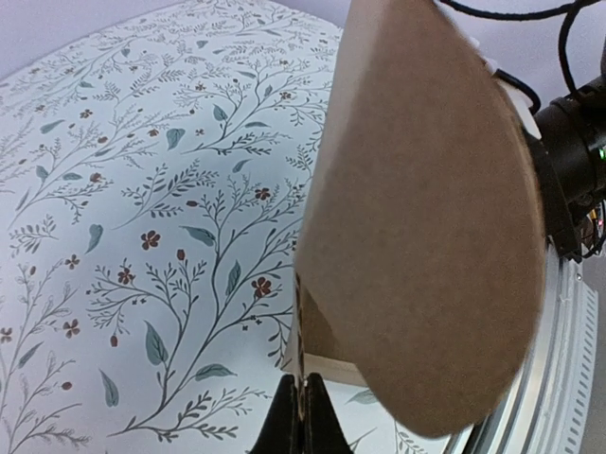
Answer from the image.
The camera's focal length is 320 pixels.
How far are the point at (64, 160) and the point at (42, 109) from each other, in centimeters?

12.1 cm

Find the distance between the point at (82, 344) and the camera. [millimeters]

179 mm

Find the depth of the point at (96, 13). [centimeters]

40.2 cm

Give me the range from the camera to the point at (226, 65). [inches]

15.8 in

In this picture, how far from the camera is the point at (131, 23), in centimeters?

45.5 cm

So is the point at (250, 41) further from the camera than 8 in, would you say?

yes

